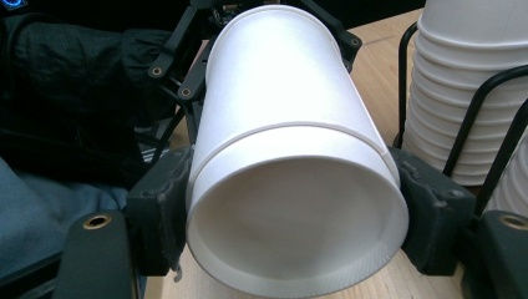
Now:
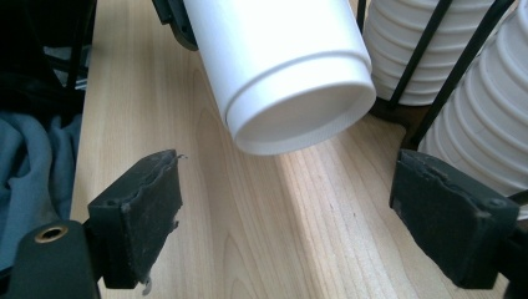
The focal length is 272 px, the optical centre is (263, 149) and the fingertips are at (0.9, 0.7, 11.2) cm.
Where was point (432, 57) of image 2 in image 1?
[475, 144]
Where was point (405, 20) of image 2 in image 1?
[443, 114]
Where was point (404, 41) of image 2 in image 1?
[445, 131]
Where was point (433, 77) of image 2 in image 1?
[480, 161]
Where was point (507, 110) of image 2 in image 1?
out of view
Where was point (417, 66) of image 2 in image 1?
[462, 151]
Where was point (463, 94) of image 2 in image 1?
[509, 182]
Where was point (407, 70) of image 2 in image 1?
[452, 154]
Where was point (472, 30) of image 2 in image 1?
[508, 122]
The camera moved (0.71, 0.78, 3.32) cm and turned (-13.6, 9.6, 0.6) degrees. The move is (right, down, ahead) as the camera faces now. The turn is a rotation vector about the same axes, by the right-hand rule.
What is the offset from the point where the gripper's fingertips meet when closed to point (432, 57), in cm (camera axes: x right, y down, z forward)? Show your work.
Match in image 1: (475, 144)
Lens distortion: small
With the camera's turn undone = (475, 144) rotated by (13.6, -9.6, -0.6) degrees = (414, 80)
Shift in y = 80 - 57 = 23 px
Pixels from centre = 80 - 149 = -69 px
Depth = (focal length · move down - pixels from centre · move ahead) / shift = (272 · 0.78 - (-69) · 3.32) / 23 = (212.16 - (-229.08)) / 23 = 441.24 / 23 = 19.2 cm
Right of the camera ≈ 12.1 cm
Down from the camera ≈ -6.5 cm
From the fingertips = (right, down, depth) - fingertips = (12.1, -6.5, 19.2) - (0.9, 0.7, 11.2) = (11.2, -7.2, 8.0) cm
If I closed now, would that point be between the fingertips? no
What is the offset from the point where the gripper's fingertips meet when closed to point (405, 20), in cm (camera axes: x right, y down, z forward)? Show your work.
Match in image 1: (443, 114)
Lens distortion: small
With the camera's turn undone = (443, 114) rotated by (13.6, -9.6, -0.6) degrees = (391, 50)
Shift in y = 50 - 20 = 30 px
Pixels from centre = 50 - 149 = -99 px
Depth = (focal length · move down - pixels from centre · move ahead) / shift = (272 · 0.78 - (-99) · 3.32) / 30 = (212.16 - (-328.68)) / 30 = 540.84 / 30 = 18.0 cm
Right of the camera = (x - centre x) · depth / focal length = (405 - 263) · 18.0 / 272 = 9.4 cm
Down from the camera = (y - centre y) · depth / focal length = (20 - 149) · 18.0 / 272 = -8.5 cm
From the fingertips = (right, down, depth) - fingertips = (9.4, -8.5, 18.0) - (0.9, 0.7, 11.2) = (8.5, -9.2, 6.8) cm
If I closed now, would that point be between the fingertips? no
